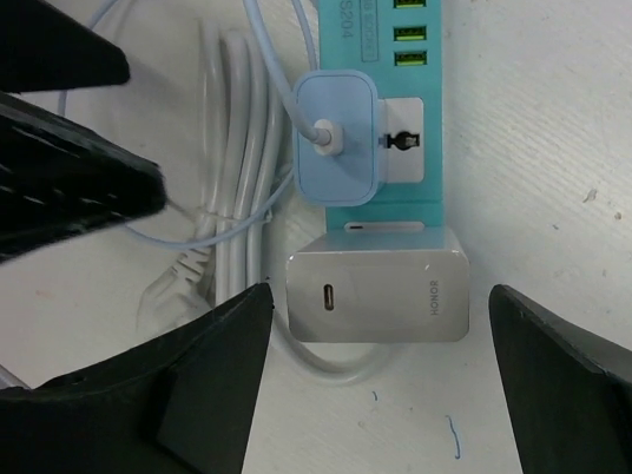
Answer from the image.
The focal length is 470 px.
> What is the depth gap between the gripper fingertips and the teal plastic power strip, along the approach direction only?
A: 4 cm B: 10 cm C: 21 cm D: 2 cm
B
